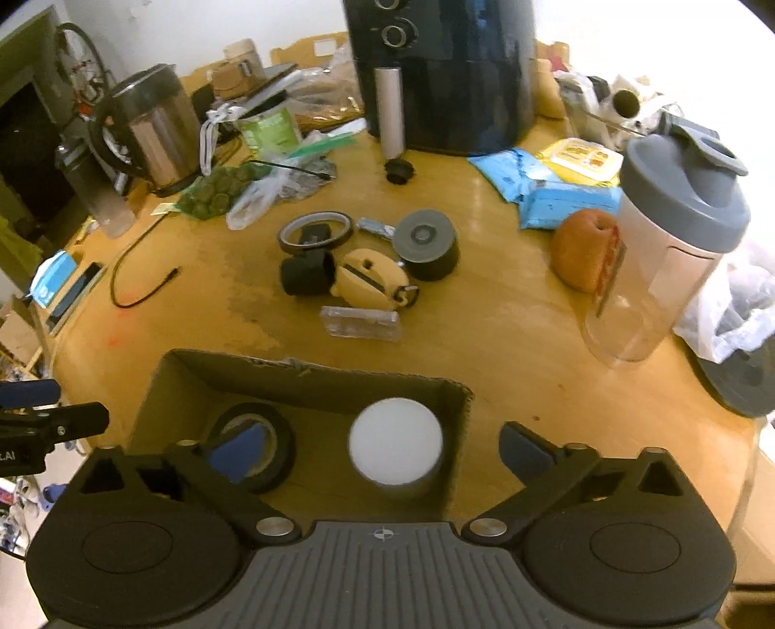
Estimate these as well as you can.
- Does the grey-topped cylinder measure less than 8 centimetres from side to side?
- yes
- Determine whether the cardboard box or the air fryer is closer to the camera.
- the cardboard box
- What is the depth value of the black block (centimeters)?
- approximately 33.1 centimetres
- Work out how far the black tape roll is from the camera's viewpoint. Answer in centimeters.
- approximately 25.1 centimetres
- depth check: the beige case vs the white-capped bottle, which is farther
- the beige case
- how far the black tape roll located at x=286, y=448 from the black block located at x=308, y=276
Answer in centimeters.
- approximately 15.9 centimetres
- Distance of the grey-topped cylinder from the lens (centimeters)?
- approximately 31.2 centimetres
